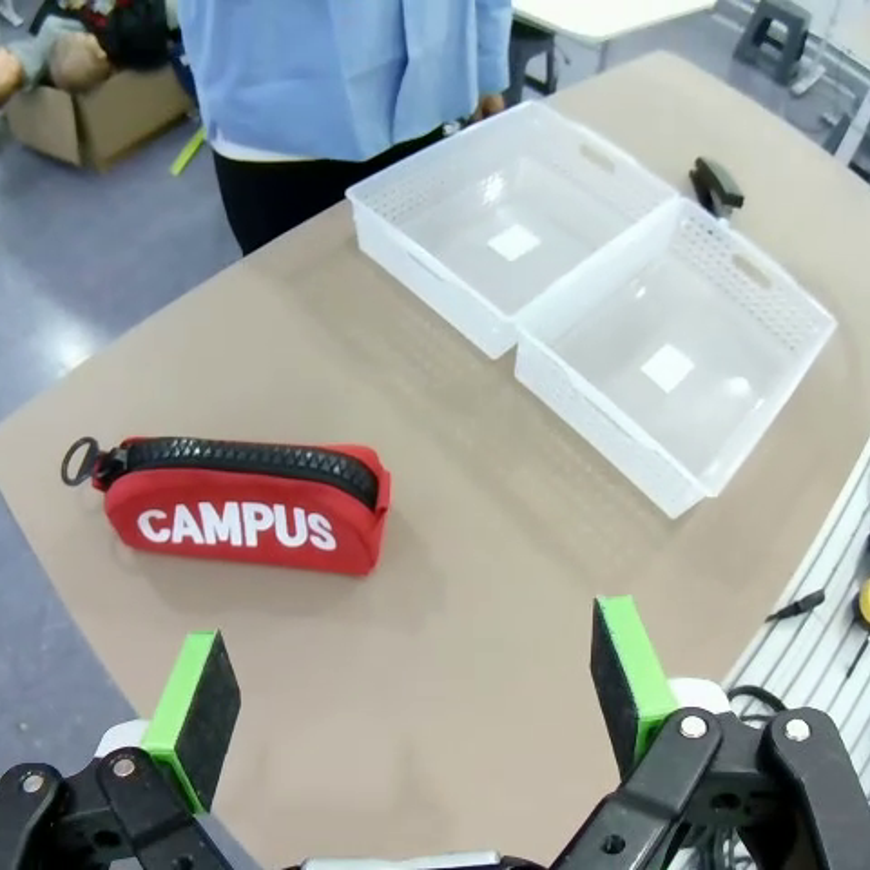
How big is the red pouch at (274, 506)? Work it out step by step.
True size ≈ 19.9 cm
Edges: (106, 497), (386, 512)
Apparent size = √((386 - 106)² + (512 - 497)²) = 280 px
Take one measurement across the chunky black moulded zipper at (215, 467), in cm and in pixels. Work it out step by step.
True size ≈ 20.2 cm
Edges: (99, 458), (377, 481)
Apparent size = √((377 - 99)² + (481 - 458)²) = 279 px
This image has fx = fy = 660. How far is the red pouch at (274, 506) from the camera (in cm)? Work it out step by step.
Distance from the camera = focal length · true size / apparent size = 660 · 19.9 / 280 = 46.9 cm
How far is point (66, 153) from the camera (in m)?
2.094
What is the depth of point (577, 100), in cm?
81.5
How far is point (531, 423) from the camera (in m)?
0.566
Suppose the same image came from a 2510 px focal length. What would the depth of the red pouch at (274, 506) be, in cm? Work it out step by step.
Distance from the camera = focal length · true size / apparent size = 2510 · 19.9 / 280 = 178.4 cm
